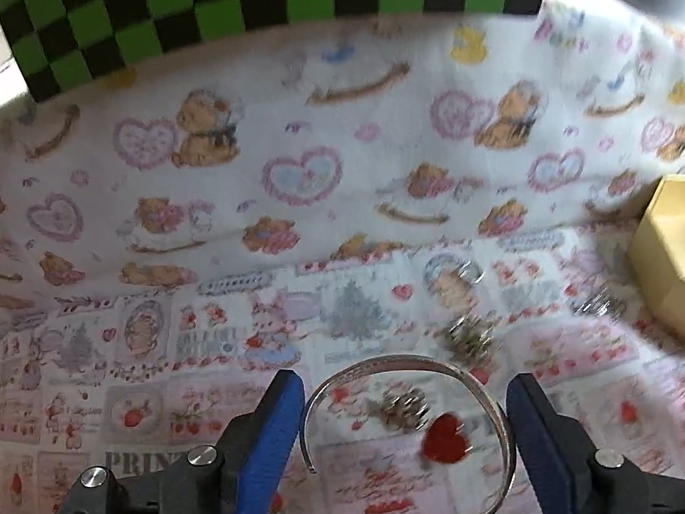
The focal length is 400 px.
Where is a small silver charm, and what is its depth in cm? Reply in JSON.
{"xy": [405, 411], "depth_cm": 17.5}
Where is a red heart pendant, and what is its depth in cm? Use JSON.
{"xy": [444, 443], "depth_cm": 16.6}
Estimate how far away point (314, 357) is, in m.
0.187
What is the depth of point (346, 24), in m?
0.117
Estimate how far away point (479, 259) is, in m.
0.226
